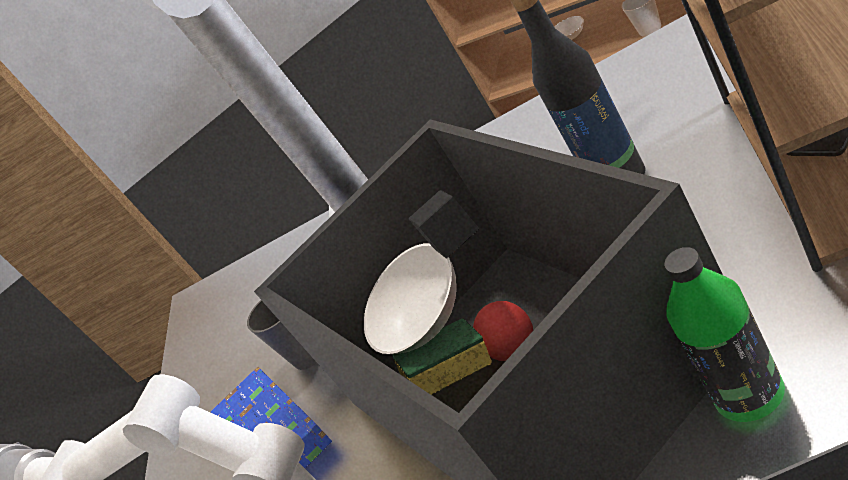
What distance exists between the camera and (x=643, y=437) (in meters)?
0.939

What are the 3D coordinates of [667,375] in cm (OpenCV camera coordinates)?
(23.4, 13.0, 93.6)

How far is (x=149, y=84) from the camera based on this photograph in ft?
12.445

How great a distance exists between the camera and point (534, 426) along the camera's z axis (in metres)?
0.850

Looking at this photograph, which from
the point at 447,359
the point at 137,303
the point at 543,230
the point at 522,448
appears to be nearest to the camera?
the point at 522,448

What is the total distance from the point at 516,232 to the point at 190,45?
9.462 feet

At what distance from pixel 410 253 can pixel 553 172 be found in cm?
22.3

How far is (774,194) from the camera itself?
44.38 inches

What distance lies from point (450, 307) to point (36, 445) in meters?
2.184

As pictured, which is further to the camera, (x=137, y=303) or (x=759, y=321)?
(x=137, y=303)

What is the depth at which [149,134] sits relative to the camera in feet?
12.659

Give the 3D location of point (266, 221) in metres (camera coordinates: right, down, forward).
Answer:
(-0.503, -0.059, 3.114)

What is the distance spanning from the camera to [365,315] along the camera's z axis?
45.56 inches

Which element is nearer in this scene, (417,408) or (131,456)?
(417,408)

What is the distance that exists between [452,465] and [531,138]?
24.71 inches

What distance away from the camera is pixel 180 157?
3.851m

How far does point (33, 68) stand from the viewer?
3.577 metres
